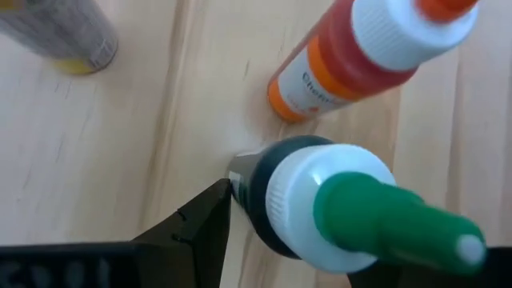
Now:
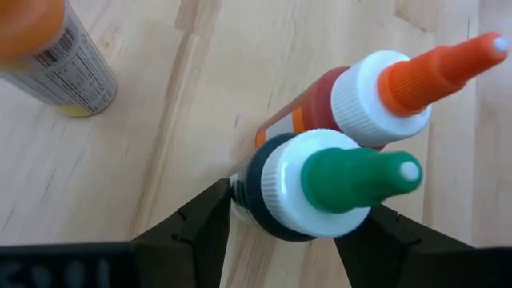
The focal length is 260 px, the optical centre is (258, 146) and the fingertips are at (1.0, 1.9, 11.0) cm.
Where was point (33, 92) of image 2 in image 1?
[24, 38]
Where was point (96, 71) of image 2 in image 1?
[91, 14]
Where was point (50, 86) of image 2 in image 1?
[41, 30]
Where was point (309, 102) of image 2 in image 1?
[327, 27]
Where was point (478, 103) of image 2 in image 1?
out of view
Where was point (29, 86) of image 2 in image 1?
[18, 30]
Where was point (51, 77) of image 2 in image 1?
[41, 18]
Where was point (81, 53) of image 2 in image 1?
out of view
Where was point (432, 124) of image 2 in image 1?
[461, 54]
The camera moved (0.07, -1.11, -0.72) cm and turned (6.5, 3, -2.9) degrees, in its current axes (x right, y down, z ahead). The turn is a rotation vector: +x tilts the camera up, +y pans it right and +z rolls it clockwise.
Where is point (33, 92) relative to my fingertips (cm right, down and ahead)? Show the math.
In image 1: (24, 38)
Lens distortion: small
With the camera's turn undone = (24, 38) rotated by (-6.5, -3, 2.9) degrees = (14, 55)
Shift in y = 55 - 92 = -37 px
Pixels from centre = 55 - 146 = -91 px
Depth = (focal length * move down - pixels from centre * move ahead) / shift = (260 * (-1.11) - (-91) * (-0.72)) / (-37) = (-288.6 - 65.52) / (-37) = -354.12 / (-37) = 9.6 cm
Right of the camera = (x - centre x) * depth / focal length = (33 - 258) * 9.6 / 260 = -8.3 cm
Down from the camera = (y - centre y) * depth / focal length = (92 - 146) * 9.6 / 260 = -2.0 cm
From the fingertips = (right, down, depth) - fingertips = (-8.3, -2.0, 9.6) - (1.0, 1.9, 11.0) = (-9.3, -3.9, -1.4) cm
If I closed now, would that point be between the fingertips? no
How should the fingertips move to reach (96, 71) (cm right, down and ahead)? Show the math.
In image 1: (91, 14)
Lens distortion: small
With the camera's turn undone = (91, 14) rotated by (-6.5, -3, 2.9) degrees = (87, 37)
Shift in y = 37 - 71 = -34 px
Pixels from centre = 37 - 146 = -109 px
Depth = (focal length * move down - pixels from centre * move ahead) / shift = (260 * (-1.11) - (-109) * (-0.72)) / (-34) = (-288.6 - 78.48) / (-34) = -367.08 / (-34) = 10.8 cm
Right of the camera = (x - centre x) * depth / focal length = (96 - 258) * 10.8 / 260 = -6.7 cm
Down from the camera = (y - centre y) * depth / focal length = (71 - 146) * 10.8 / 260 = -3.1 cm
From the fingertips = (right, down, depth) - fingertips = (-6.7, -3.1, 10.8) - (1.0, 1.9, 11.0) = (-7.7, -5.0, -0.2) cm
If I closed now, would that point be between the fingertips? no
